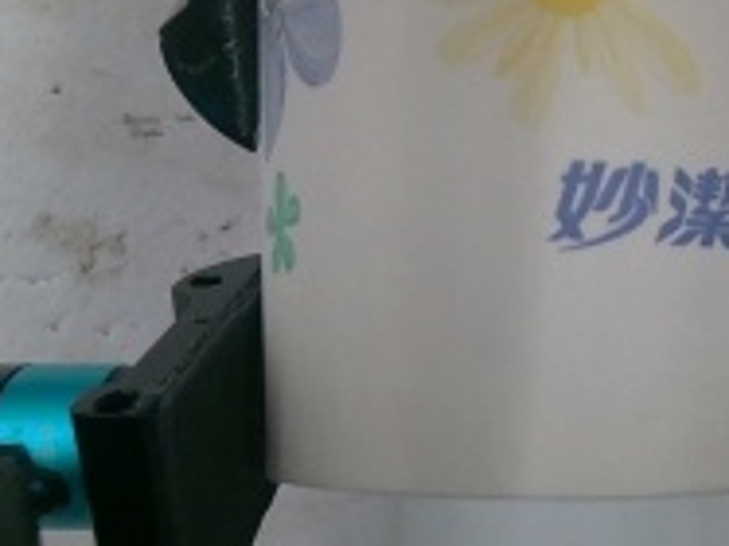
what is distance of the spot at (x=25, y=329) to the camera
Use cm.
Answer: 20.2 cm
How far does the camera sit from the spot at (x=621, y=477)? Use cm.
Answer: 6.8 cm
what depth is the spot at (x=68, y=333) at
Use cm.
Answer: 20.3 cm
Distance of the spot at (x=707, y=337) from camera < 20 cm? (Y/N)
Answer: Y
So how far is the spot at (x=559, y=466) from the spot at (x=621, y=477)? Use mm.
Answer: 5 mm
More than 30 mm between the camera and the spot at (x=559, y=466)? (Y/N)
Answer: Y
